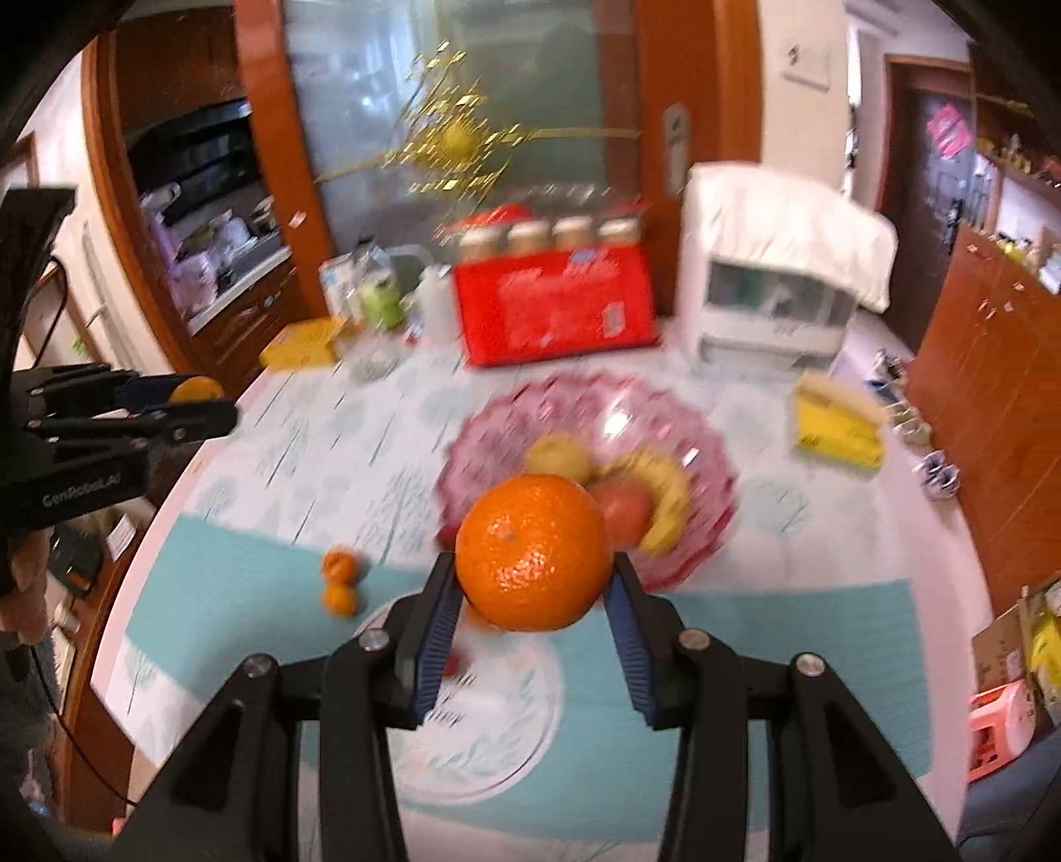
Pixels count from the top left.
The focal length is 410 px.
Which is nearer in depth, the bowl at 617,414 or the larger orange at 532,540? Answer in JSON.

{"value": "larger orange"}

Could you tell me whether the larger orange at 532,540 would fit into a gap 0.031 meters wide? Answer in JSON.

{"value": false}

